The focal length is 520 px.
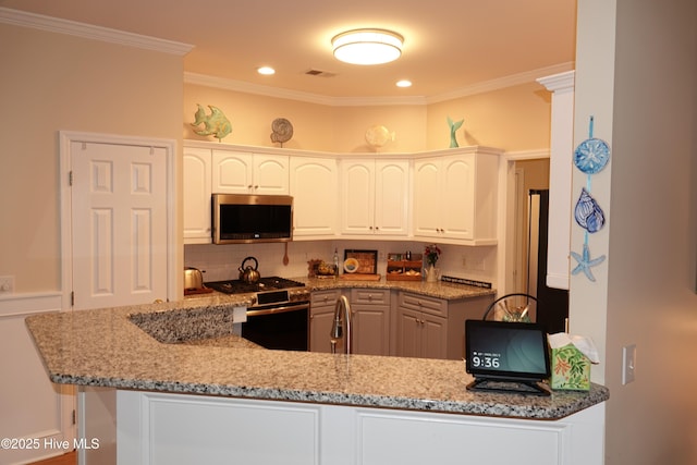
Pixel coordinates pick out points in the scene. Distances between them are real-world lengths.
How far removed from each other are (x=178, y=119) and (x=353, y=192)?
1.92 meters

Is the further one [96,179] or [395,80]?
[395,80]

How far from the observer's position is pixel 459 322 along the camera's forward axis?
14.7ft

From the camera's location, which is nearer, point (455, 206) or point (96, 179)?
point (96, 179)

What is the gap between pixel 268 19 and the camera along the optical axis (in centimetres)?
319

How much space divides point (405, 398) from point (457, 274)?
380 centimetres

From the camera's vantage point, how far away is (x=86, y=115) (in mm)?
3459

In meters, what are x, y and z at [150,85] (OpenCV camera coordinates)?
(-1.41, -1.05, 3.71)

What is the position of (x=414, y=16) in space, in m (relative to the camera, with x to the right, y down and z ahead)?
(0.39, -1.29, 3.11)

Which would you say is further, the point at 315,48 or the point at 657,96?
the point at 315,48

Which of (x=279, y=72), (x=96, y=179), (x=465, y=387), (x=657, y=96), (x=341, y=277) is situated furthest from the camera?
(x=341, y=277)

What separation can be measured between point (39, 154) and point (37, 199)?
0.29 m

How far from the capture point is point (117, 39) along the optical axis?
11.6 ft

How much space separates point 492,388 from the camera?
1485 mm

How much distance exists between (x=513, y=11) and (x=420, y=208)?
2246mm

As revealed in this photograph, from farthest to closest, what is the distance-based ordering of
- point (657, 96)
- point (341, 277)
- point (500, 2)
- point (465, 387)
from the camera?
point (341, 277) → point (500, 2) → point (657, 96) → point (465, 387)

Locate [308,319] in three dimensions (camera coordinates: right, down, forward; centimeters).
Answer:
(-35, 77, 461)

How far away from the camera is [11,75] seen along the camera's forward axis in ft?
10.5

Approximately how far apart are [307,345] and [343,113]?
245 centimetres

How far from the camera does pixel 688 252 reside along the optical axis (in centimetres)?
211

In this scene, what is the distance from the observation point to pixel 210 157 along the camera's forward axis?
4.38m

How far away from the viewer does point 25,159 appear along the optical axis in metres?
3.27

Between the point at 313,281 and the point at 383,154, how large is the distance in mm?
1424
